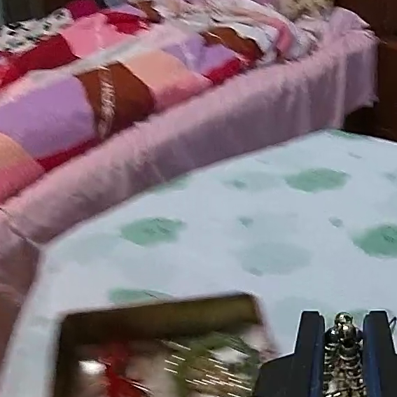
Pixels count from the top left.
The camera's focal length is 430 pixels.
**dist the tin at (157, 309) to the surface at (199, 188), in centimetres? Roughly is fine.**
21

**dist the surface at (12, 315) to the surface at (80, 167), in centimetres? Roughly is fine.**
34

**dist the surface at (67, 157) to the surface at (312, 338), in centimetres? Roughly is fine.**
89

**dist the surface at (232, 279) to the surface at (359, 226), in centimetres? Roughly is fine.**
14

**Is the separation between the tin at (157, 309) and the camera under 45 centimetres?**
Yes

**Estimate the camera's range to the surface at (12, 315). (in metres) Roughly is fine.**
0.81

